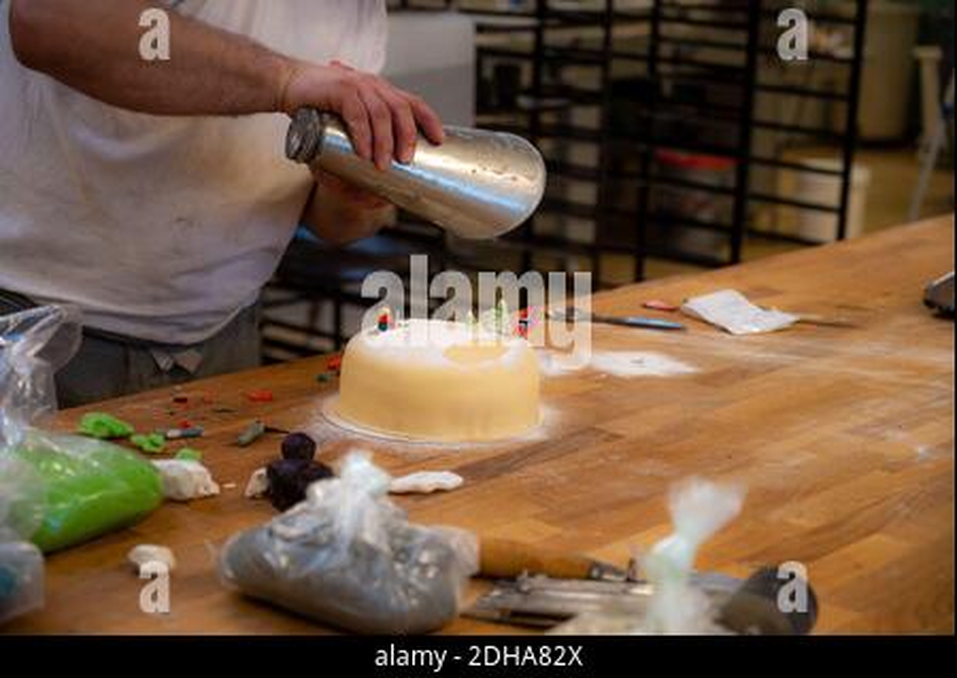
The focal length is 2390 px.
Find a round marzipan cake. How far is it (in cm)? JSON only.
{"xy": [439, 383], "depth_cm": 200.9}
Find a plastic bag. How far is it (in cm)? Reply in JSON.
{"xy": [354, 560], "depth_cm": 159.0}
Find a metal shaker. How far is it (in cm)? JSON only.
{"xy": [434, 175], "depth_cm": 200.8}
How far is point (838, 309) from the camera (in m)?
2.55
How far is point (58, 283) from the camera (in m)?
2.28
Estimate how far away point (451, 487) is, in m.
1.88
